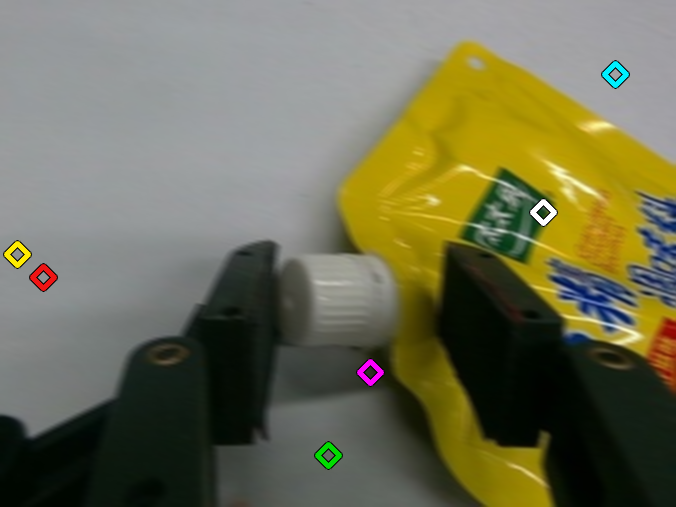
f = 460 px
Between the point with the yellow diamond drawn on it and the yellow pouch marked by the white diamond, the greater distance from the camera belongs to the yellow pouch marked by the white diamond.
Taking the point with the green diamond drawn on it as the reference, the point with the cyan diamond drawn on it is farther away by 124 millimetres.
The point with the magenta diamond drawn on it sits 116 millimetres from the camera.
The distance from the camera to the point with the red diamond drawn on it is 104 millimetres.
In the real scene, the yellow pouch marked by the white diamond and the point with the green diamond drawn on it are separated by 86 millimetres, point to point.
